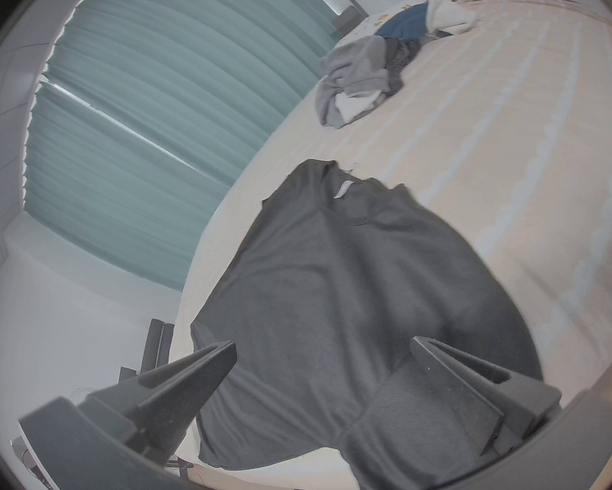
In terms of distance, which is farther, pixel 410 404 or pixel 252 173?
pixel 252 173

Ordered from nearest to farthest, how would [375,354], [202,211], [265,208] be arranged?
1. [375,354]
2. [265,208]
3. [202,211]

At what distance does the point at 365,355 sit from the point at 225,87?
1.74 metres

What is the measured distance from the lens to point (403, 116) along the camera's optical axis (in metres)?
0.24

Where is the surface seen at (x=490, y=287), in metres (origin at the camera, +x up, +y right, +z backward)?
(-0.029, 0.125, -0.093)

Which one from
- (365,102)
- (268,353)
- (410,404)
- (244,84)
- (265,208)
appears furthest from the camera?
(244,84)

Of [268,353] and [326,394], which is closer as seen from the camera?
[326,394]

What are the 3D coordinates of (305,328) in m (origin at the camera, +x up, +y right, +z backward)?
(-0.095, -0.001, -0.206)

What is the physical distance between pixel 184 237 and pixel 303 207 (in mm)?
1999

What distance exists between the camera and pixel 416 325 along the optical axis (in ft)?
0.39

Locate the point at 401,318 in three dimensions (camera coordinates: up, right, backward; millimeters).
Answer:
(-58, 75, -132)

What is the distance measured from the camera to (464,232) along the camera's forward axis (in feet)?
0.41

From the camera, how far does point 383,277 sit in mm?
164

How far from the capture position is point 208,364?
66 millimetres

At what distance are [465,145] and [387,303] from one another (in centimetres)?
18.7

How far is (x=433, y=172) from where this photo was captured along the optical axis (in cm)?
17.0

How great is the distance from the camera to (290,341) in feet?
0.71

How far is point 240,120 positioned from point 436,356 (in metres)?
1.72

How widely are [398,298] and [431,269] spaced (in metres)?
0.04

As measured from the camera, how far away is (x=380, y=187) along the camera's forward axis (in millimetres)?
208

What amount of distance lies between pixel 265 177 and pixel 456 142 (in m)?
0.60

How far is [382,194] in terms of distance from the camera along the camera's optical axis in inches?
7.95

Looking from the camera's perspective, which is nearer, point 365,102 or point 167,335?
point 365,102
